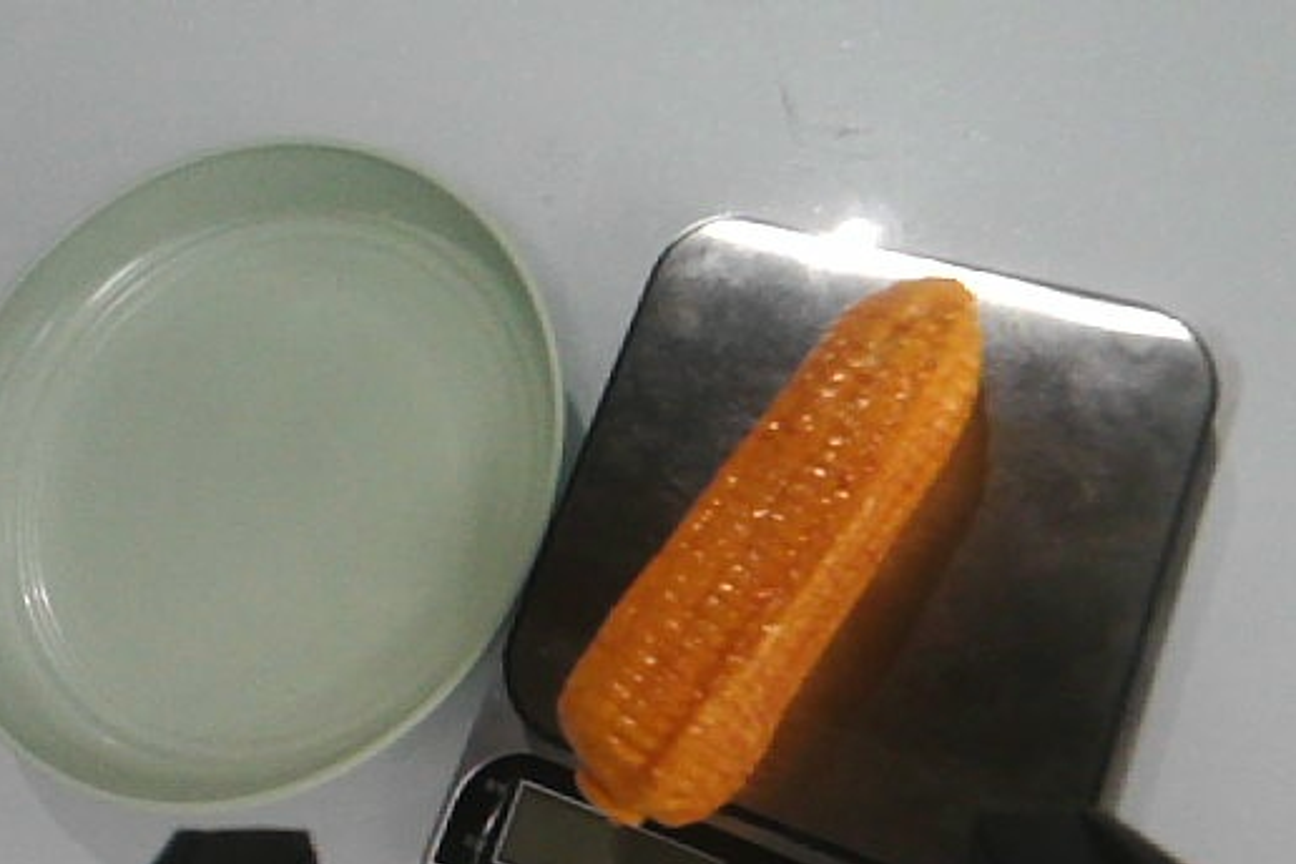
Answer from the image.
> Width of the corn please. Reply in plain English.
39 mm wide.
